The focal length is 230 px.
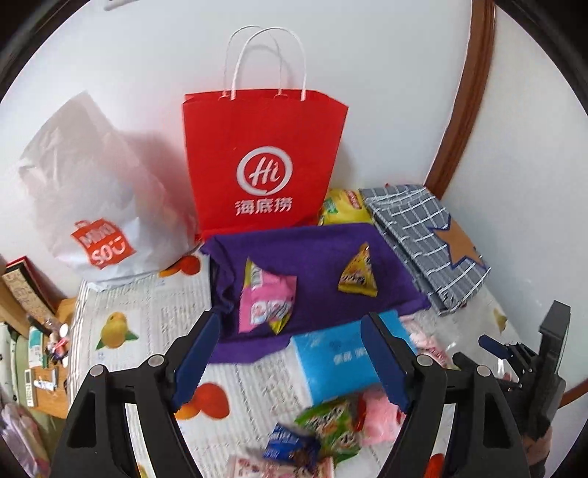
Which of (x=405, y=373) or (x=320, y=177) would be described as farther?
(x=320, y=177)

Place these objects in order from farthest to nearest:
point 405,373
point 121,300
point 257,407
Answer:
point 121,300, point 257,407, point 405,373

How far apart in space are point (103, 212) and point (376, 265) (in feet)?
1.51

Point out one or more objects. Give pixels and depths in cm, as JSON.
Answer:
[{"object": "yellow triangular packet", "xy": [358, 276], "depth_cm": 35.7}, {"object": "fruit-print table cover", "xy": [121, 313], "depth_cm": 28.9}, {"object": "purple cloth", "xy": [316, 261], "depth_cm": 41.0}, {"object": "pink snack packet", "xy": [266, 303], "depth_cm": 27.6}, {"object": "blue box", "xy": [338, 357], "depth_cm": 23.4}]

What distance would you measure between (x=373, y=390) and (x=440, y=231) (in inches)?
17.30

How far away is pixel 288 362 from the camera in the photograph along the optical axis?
279 millimetres

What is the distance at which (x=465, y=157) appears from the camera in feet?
1.57

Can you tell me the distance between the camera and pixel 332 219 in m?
0.45

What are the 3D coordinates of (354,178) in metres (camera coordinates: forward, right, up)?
(0.532, 0.162, 0.193)

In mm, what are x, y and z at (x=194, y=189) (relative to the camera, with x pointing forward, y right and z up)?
(310, -145, 100)

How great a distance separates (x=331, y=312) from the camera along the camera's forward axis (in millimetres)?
341

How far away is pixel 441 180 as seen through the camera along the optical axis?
57.8cm

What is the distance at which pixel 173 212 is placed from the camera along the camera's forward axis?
0.34 meters

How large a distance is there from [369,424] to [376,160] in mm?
553

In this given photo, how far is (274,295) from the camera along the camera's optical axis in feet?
0.93

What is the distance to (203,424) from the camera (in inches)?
8.10

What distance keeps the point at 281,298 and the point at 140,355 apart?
22.7 cm

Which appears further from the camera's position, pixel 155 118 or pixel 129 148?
pixel 155 118
